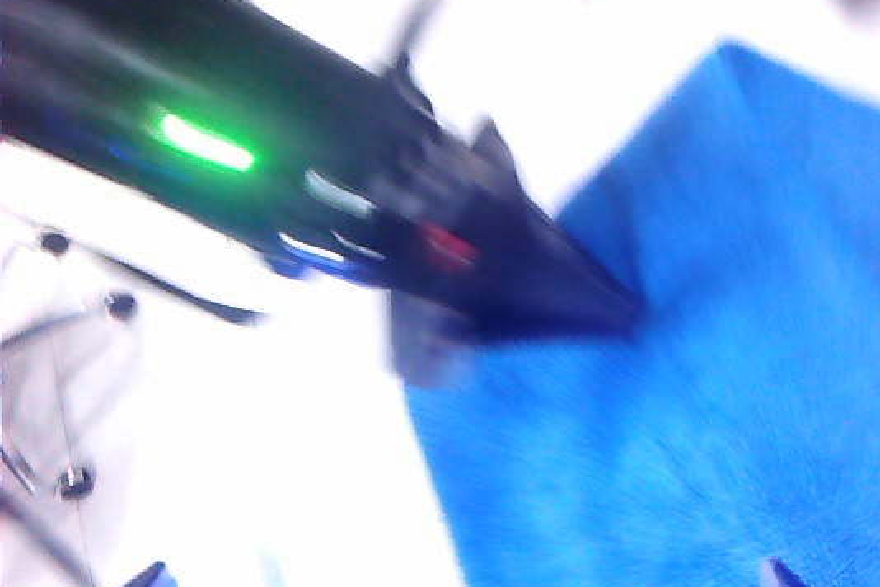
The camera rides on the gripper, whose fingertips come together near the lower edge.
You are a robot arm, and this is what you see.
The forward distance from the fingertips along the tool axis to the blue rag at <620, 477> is 10.4 centimeters.
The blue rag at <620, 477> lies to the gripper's right.
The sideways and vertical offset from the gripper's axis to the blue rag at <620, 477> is 3.3 centimeters to the right and 9.2 centimeters down.
